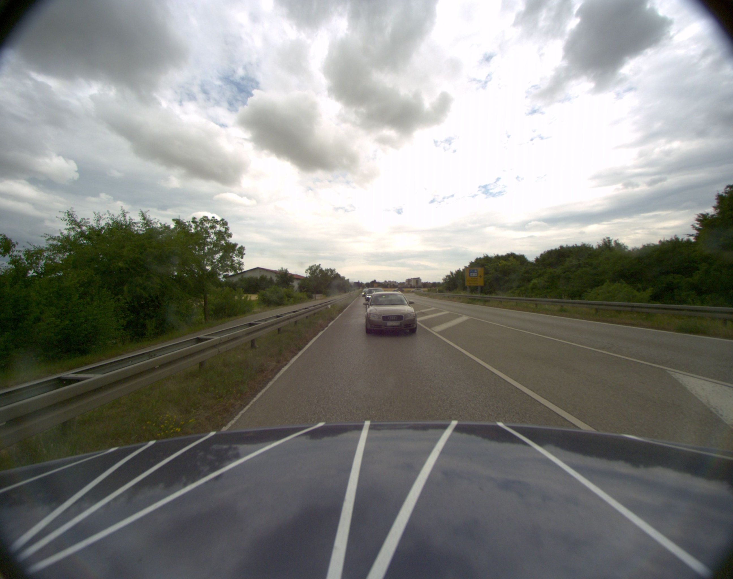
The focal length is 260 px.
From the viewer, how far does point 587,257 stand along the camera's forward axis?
26686 millimetres

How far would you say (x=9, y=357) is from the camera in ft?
17.2

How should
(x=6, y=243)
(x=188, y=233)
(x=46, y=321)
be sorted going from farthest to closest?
(x=188, y=233) > (x=6, y=243) > (x=46, y=321)

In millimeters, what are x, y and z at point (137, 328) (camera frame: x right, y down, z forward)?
(-8608, 1330, 9625)

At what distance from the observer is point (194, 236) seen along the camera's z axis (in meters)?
11.7

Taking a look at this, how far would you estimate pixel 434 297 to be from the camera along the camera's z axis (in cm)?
3609

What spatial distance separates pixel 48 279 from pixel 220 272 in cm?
898

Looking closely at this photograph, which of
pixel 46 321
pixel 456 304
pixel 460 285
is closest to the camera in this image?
pixel 46 321

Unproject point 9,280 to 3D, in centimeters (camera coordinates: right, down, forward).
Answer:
(-824, -27, 592)

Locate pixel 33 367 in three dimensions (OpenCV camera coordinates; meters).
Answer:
(-7.73, 1.74, 5.96)

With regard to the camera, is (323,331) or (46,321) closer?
(46,321)

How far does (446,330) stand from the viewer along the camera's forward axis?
391 inches

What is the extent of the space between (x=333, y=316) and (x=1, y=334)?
435 inches

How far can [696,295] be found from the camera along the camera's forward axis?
16.3 meters

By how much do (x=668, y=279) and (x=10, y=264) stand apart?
3032cm

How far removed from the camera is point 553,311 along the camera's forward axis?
13.4 m

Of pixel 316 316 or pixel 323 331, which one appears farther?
pixel 316 316

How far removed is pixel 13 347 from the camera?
5277 millimetres

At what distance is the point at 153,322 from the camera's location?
9.77 meters

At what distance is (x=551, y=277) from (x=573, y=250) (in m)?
4.97

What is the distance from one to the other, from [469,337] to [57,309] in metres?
11.2

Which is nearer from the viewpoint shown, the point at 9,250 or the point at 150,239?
the point at 9,250

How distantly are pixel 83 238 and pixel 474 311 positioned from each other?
62.2 feet
